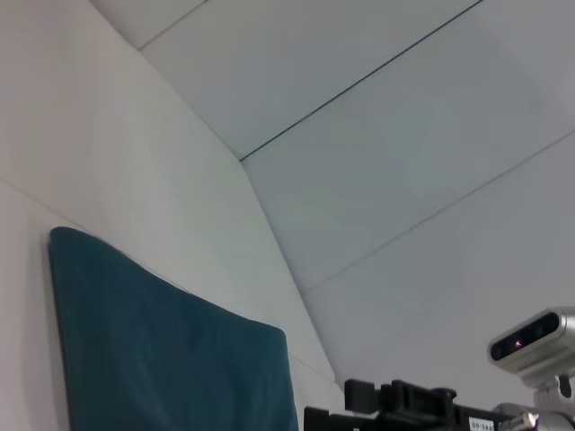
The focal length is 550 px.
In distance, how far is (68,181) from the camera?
49.5 cm

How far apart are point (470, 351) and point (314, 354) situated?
26.4cm

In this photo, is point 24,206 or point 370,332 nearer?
point 24,206

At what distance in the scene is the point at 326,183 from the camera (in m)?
1.196

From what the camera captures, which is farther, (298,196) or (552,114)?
(298,196)

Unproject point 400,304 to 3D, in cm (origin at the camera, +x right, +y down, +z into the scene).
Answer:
(22.1, 16.0, 102.1)

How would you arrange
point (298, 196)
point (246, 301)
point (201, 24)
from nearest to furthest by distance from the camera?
1. point (246, 301)
2. point (201, 24)
3. point (298, 196)

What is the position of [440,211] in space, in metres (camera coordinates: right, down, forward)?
(0.308, -0.015, 1.063)

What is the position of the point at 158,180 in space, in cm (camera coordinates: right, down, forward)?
(-16.0, -5.1, 71.3)

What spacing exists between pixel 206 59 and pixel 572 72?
0.707 m

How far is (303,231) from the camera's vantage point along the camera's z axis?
46.21 inches

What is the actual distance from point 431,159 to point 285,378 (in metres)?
0.597

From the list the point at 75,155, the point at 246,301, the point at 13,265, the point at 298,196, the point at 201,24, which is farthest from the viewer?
the point at 298,196

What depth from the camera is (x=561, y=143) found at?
3.345 feet

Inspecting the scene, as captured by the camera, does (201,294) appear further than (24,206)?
Yes

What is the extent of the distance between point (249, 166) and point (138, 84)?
1.475 feet

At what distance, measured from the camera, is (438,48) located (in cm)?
121.0

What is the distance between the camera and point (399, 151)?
1152 mm

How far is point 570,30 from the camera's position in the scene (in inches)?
43.20

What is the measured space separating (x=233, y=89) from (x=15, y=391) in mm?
915

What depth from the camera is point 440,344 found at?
0.961 meters

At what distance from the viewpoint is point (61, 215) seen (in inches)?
17.81

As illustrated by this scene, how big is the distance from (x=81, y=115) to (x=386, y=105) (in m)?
0.765
